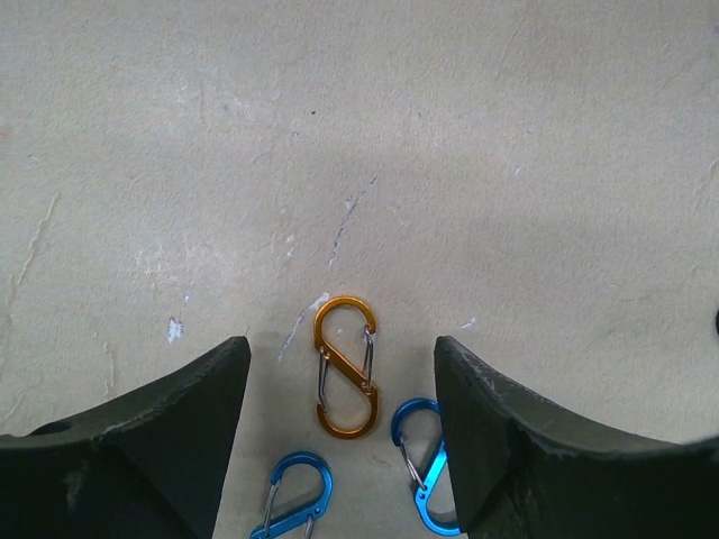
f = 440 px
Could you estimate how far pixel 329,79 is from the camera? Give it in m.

Pixel 329,79 has a depth from the camera of 0.160 m.

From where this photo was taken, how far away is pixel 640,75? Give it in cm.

The distance between the lens and pixel 640,75 is 16.4 cm.

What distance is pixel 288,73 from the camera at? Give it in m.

From the viewpoint of this photo, pixel 288,73 is 0.160 m away.

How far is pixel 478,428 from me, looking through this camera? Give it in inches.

The z-distance from the camera to pixel 478,428 is 3.7 in.

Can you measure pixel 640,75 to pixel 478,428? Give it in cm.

The distance separating pixel 640,75 and pixel 478,428 is roughly 15.2 cm.

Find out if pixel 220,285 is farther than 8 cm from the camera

Yes.

